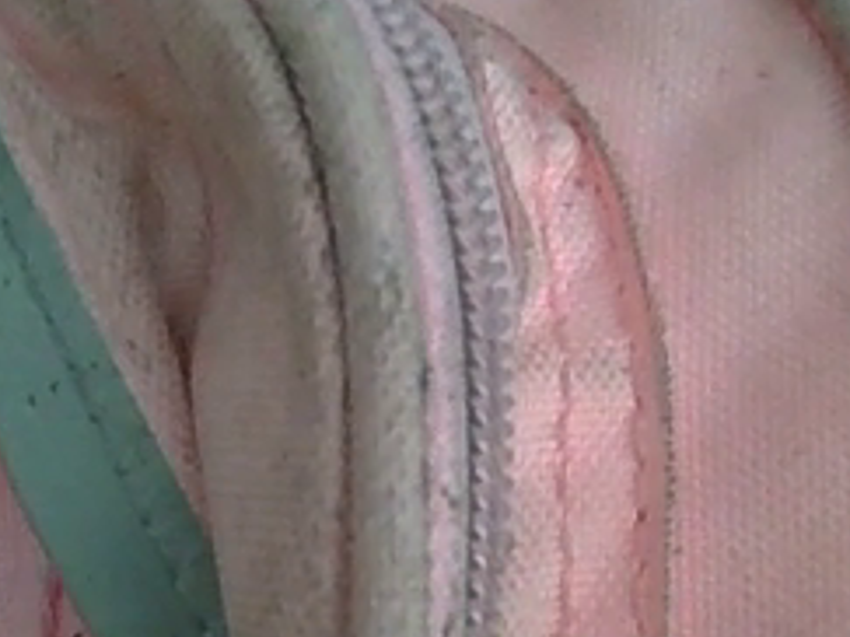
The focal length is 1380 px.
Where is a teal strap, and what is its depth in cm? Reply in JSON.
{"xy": [99, 491], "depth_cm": 9.1}
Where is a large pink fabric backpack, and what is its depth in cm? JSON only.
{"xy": [341, 369], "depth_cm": 7.7}
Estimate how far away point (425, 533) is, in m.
0.08
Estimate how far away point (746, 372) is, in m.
0.10
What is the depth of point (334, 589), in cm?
7.7
